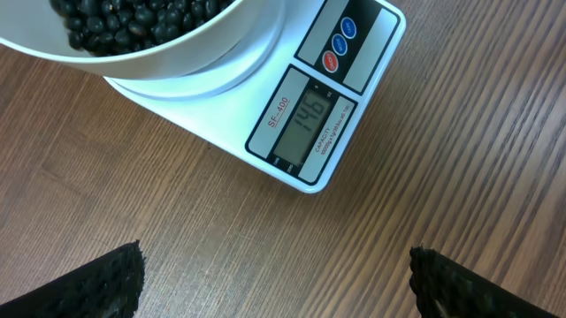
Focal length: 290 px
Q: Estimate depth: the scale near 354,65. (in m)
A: 0.205 metres.
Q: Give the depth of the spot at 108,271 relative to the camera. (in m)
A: 0.077 metres.
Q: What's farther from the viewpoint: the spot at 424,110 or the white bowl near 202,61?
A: The spot at 424,110.
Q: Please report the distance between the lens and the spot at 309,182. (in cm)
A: 19.9 centimetres.
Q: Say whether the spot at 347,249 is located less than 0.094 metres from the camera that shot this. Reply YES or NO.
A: NO.
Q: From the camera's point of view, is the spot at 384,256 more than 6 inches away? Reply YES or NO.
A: YES.
